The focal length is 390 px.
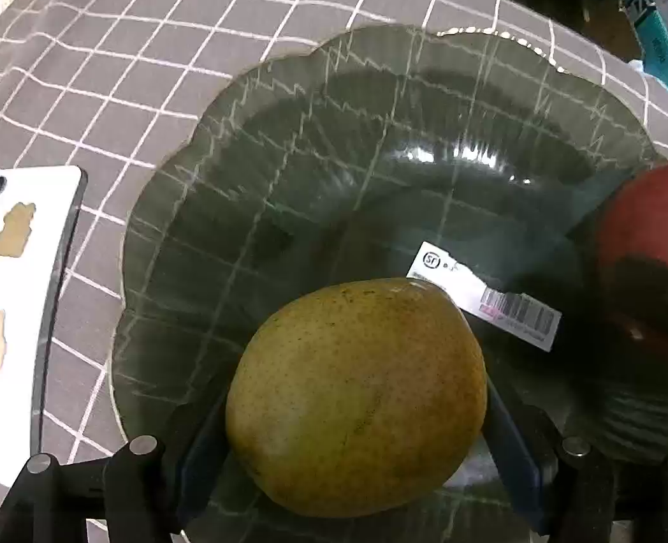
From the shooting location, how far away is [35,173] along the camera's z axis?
6.35 inches

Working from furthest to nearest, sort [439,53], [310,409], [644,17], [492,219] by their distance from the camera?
[644,17], [492,219], [439,53], [310,409]

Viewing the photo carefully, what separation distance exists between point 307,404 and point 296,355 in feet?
0.040

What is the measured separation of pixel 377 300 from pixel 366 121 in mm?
99

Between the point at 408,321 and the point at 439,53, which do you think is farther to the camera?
the point at 439,53

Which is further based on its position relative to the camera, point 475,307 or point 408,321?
point 475,307

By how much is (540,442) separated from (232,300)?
12.5 cm

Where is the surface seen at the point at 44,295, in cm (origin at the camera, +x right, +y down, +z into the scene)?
(-13.1, 1.1, 14.1)

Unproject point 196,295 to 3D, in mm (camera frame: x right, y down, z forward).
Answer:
(-56, 10, 151)

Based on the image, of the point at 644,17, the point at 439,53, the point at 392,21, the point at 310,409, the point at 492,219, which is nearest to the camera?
the point at 310,409

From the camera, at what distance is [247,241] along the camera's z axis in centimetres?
16.3

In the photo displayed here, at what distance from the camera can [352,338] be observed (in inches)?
3.44

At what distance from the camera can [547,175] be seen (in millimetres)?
168

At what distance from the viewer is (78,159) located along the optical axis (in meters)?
0.175

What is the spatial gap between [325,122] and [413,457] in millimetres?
135

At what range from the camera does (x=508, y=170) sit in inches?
6.78

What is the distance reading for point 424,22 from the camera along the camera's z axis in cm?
19.1

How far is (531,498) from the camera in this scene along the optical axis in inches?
2.47

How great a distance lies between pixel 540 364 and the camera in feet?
0.499

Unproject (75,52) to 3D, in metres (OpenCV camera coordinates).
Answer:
(-0.176, -0.144, 0.188)

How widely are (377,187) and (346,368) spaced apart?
0.105 metres

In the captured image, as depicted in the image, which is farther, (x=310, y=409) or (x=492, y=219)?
(x=492, y=219)
